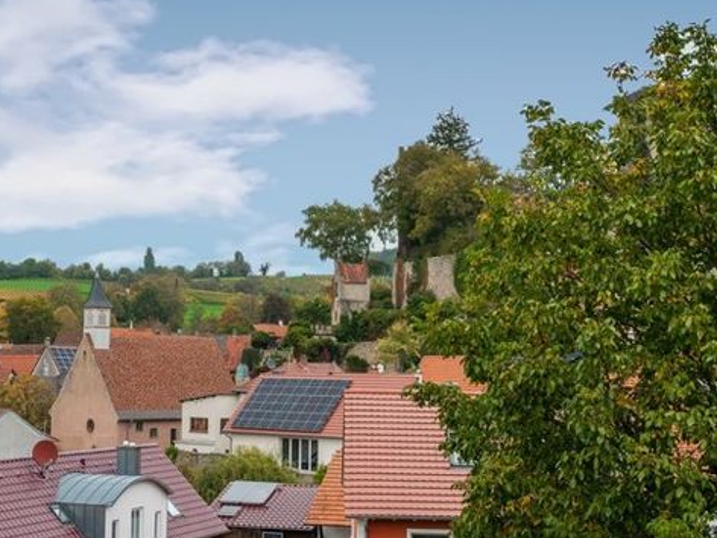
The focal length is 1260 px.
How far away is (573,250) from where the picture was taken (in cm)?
1387

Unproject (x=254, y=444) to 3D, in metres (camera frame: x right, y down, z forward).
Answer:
(-4.78, 8.05, 57.36)

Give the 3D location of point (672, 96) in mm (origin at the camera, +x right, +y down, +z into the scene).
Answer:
(3544, -1955, 14598)

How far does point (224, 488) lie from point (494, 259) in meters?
31.3

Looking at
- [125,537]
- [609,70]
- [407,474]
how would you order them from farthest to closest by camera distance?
[125,537] > [407,474] > [609,70]

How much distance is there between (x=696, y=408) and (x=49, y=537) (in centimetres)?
1953

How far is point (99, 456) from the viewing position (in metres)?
34.3

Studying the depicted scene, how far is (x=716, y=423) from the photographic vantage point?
12.6 m

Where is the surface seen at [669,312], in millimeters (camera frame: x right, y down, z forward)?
(3101, 437, 12873)

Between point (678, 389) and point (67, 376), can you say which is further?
point (67, 376)

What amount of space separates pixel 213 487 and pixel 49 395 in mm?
25493

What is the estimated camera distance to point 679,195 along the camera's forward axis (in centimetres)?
1337

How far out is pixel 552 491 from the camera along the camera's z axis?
1370 centimetres

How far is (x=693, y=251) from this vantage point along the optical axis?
13.8m

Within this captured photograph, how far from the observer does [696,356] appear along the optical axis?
13153mm

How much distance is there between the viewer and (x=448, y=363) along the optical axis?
1344 inches

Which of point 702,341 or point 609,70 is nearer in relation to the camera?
point 702,341

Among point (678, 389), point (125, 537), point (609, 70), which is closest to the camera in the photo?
point (678, 389)

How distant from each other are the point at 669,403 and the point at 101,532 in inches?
762

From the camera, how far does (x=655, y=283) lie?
12737mm

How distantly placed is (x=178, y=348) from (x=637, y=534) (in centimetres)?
6196

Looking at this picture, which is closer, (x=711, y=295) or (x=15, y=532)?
(x=711, y=295)

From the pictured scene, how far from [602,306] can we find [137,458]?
22.1 metres
